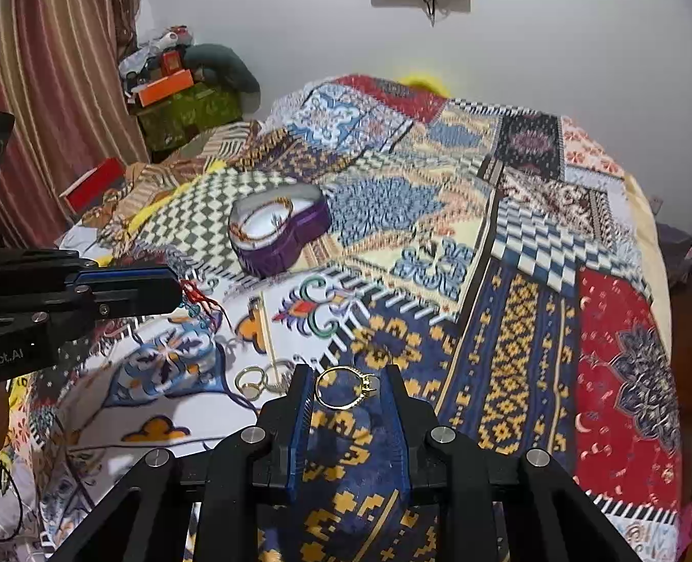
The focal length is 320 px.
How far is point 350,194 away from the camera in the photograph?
33.1 centimetres

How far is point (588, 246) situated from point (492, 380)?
20.6 cm

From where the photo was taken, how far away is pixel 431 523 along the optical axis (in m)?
0.102

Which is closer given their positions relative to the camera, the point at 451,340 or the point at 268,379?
the point at 268,379

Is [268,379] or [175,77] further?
[175,77]

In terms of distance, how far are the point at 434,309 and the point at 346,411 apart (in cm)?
9.2

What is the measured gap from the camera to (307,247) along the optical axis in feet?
0.963

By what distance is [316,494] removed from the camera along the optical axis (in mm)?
106

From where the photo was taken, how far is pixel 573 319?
0.637 ft

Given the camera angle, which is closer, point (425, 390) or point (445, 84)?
point (425, 390)

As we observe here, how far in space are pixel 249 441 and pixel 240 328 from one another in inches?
5.09

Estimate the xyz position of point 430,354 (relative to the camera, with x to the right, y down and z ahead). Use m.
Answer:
(0.050, 0.043, 0.177)

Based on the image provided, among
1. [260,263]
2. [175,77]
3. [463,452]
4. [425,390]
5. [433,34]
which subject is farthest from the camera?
[175,77]

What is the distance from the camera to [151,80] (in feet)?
3.762

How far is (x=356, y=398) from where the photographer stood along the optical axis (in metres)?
0.153

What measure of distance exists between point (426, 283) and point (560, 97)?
1.321m

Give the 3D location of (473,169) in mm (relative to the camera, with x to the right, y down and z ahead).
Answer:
(167, -147, 374)

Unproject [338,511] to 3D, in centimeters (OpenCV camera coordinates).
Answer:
(-0.3, 8.9, 9.9)

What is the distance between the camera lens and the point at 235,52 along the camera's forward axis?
1345mm

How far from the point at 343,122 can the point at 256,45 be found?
1297 millimetres

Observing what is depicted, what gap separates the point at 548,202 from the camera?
1.211ft

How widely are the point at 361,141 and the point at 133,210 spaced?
26.09 inches

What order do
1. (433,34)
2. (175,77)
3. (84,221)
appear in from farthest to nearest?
(175,77) → (433,34) → (84,221)
